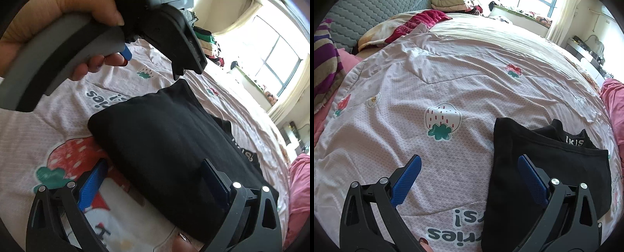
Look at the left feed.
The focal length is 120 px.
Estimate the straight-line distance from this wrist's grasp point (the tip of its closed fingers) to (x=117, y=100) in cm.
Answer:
10.7

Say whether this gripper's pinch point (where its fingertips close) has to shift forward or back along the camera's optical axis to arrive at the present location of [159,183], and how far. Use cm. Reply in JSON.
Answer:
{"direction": "back", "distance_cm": 3.2}

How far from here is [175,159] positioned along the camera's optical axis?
0.377 ft

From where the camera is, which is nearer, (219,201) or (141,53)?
(219,201)

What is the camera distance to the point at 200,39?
1.31 meters

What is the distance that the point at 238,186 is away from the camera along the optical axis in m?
0.06

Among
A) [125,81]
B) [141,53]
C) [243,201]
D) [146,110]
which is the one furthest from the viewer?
[141,53]

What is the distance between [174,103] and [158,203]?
0.484 feet

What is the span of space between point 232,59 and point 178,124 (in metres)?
2.66

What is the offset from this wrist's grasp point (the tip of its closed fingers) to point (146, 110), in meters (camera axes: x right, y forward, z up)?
(-0.010, 0.014, 0.057)

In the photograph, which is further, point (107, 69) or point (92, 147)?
point (107, 69)

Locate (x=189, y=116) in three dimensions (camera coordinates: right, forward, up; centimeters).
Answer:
(5.5, 18.0, 1.6)

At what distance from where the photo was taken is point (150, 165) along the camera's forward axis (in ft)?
0.34

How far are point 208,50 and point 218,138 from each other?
68.25 inches

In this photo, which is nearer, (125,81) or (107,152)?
(107,152)

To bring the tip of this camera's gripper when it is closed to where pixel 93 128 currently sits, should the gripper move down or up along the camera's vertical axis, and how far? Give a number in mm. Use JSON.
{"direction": "up", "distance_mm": 35}

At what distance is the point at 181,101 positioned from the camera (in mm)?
206

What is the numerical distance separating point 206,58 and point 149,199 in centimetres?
168.1

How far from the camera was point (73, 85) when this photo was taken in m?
0.16

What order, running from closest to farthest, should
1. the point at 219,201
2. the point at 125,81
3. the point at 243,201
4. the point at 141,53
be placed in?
1. the point at 243,201
2. the point at 219,201
3. the point at 125,81
4. the point at 141,53

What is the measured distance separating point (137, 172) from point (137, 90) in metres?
0.17

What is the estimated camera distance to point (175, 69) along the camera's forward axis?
0.14m

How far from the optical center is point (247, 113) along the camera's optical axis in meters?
0.42

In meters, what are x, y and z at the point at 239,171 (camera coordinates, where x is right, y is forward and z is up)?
(0.145, 0.154, -0.076)

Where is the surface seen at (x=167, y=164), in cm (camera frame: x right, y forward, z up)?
(1.3, 10.9, -3.6)

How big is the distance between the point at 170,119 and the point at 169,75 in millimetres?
219

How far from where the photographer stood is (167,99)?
188 millimetres
